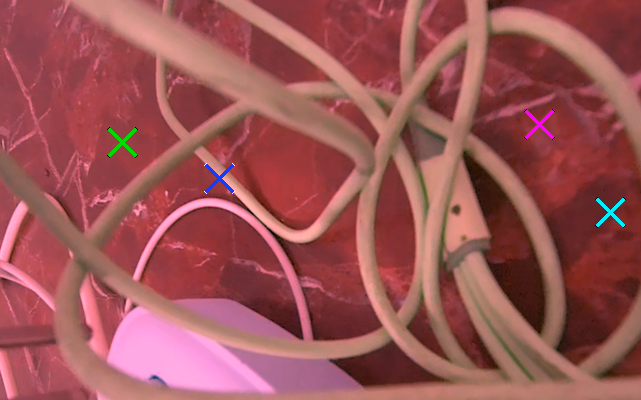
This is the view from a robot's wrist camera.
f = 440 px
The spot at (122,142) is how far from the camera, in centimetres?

It's roughly 22.0 centimeters from the lens.

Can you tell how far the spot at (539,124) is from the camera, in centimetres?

It's about 9.6 centimeters away.

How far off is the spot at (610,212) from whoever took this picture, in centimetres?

8.4 centimeters or so.

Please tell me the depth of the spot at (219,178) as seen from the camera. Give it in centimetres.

Roughly 16.8 centimeters from the viewpoint.

